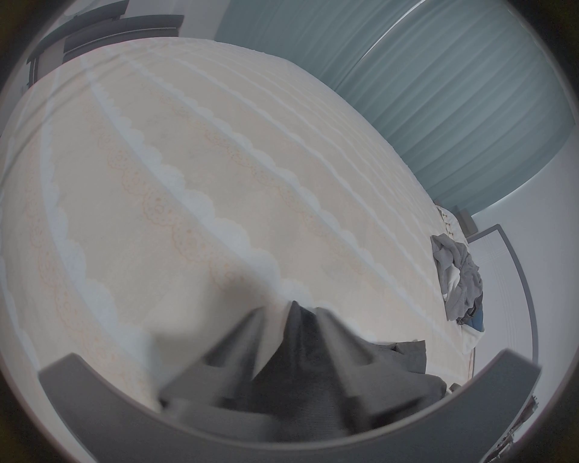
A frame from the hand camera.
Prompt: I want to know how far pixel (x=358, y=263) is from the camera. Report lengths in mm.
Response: approximately 140 millimeters

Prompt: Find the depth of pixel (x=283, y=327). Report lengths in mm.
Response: approximately 82 millimeters

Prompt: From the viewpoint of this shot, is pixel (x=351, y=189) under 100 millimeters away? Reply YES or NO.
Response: NO

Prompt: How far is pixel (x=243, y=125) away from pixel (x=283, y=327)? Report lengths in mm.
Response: approximately 185 millimeters

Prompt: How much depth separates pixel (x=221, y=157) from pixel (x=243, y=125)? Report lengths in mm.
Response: approximately 31 millimeters

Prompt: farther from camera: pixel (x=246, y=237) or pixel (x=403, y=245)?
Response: pixel (x=403, y=245)

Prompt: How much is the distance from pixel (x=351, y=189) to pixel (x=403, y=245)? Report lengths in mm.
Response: approximately 130 millimeters

